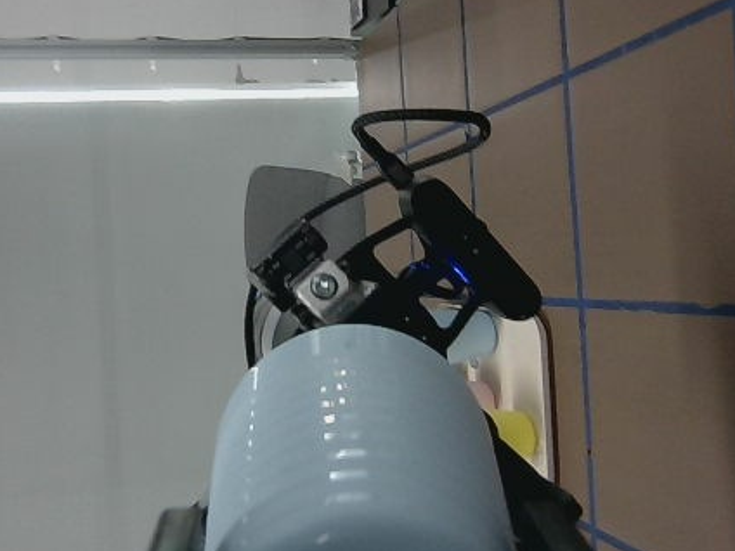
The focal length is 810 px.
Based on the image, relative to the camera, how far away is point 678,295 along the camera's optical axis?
71.8 centimetres

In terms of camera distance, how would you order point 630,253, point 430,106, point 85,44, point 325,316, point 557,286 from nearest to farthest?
point 325,316, point 630,253, point 557,286, point 430,106, point 85,44

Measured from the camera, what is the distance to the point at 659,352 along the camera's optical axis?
0.749m

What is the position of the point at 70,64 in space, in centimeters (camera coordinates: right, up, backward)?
(-56.1, 39.8, -147.6)

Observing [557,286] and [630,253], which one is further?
[557,286]

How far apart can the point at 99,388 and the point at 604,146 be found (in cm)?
151.1

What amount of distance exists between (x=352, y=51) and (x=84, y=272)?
2.885ft

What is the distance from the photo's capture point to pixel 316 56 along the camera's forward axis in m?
1.546

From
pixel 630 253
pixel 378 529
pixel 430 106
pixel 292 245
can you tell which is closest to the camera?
pixel 378 529

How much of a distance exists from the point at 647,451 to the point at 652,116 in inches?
12.07

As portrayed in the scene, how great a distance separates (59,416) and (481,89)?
1.386m

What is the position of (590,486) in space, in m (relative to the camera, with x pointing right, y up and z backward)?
(0.231, -0.220, -0.868)

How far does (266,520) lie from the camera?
154mm

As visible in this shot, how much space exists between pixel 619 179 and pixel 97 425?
61.02 inches

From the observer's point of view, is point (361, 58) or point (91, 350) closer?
point (361, 58)

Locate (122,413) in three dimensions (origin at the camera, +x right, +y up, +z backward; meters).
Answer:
(-0.610, -0.344, -1.974)

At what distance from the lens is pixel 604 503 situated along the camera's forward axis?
84.6 cm

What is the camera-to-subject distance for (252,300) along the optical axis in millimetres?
497

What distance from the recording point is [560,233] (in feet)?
2.921

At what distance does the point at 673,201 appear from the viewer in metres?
0.717

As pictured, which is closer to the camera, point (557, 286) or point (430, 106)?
point (557, 286)

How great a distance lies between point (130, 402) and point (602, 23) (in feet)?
5.065

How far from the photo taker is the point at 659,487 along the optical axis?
759 millimetres
